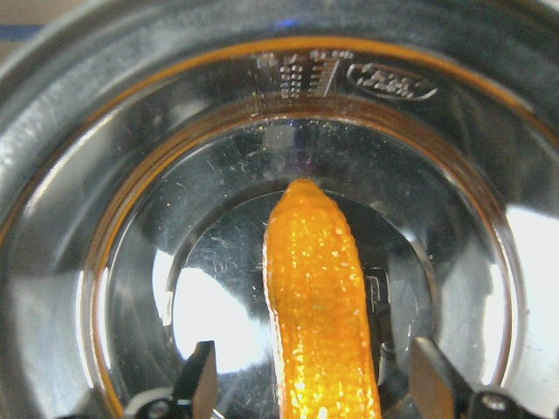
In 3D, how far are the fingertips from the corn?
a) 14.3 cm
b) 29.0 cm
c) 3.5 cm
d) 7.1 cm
c)
